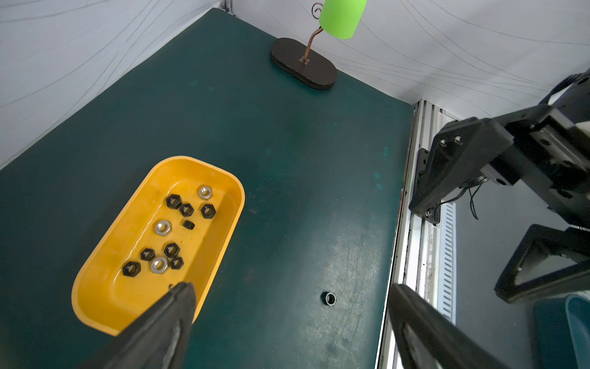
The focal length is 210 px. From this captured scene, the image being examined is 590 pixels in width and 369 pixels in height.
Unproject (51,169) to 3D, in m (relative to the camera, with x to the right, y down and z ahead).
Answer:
(-0.429, -0.014, 0.368)

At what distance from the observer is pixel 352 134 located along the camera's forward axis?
1.837 feet

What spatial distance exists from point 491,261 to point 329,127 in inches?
19.14

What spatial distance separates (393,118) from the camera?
2.049 ft

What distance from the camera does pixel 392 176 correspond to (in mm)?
531

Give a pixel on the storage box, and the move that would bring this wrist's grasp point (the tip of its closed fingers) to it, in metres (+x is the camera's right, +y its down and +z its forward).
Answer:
[127, 229], offset (-0.258, 0.026, 0.230)

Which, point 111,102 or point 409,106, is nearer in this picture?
point 111,102

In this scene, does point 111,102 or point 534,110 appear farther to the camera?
point 111,102

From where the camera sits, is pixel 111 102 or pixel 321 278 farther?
pixel 111 102

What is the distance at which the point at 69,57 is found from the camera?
37.4 cm

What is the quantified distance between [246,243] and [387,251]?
297 mm

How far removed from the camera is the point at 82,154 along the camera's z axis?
390mm

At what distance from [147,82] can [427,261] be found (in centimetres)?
74.4

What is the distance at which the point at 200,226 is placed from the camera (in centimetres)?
38.2

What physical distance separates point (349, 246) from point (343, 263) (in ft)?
0.12

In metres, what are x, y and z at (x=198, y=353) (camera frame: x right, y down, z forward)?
(-0.141, 0.246, 0.310)

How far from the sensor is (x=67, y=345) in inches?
11.20

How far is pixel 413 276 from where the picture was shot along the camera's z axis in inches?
17.03
